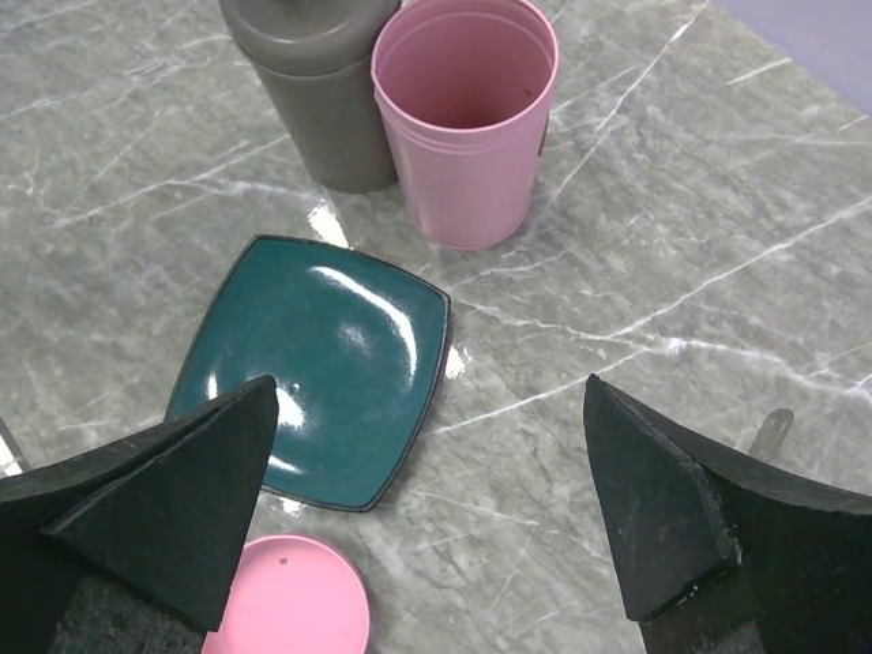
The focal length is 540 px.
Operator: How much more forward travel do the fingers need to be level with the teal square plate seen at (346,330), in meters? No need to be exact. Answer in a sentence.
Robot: The forward distance from the fingertips along the approach axis to the teal square plate seen at (346,330) is 0.18 m.
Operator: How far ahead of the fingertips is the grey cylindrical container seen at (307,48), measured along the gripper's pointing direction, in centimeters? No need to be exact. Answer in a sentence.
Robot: The approach-axis offset between the TCP and the grey cylindrical container seen at (307,48) is 23 cm.
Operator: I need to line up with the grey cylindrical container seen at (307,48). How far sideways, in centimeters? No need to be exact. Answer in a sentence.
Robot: Measured sideways from the fingers, the position of the grey cylindrical container seen at (307,48) is 8 cm left.
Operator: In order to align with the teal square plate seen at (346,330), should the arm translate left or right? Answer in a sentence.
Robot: To center on the teal square plate seen at (346,330), the arm must translate left.
